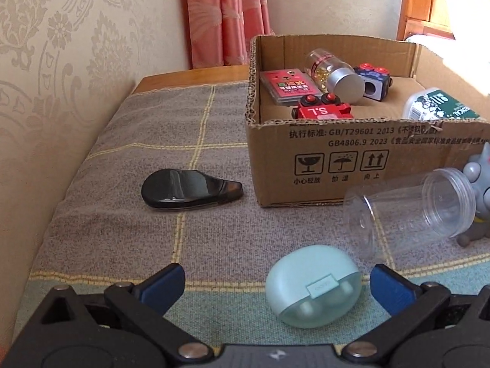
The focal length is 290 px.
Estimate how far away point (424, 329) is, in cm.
7.3
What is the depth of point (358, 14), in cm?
120.7
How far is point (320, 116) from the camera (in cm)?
24.1
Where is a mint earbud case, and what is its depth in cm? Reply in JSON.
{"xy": [314, 296], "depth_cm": 15.7}
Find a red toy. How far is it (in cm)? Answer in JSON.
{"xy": [321, 110], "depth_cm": 24.6}
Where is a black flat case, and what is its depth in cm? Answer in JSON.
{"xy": [189, 188], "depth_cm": 23.1}
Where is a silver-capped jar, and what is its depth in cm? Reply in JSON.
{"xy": [335, 71], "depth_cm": 29.3}
